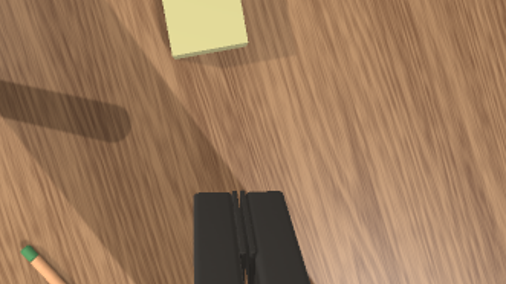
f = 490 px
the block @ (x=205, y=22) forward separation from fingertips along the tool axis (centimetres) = 23.6
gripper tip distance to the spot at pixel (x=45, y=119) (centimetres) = 27.8
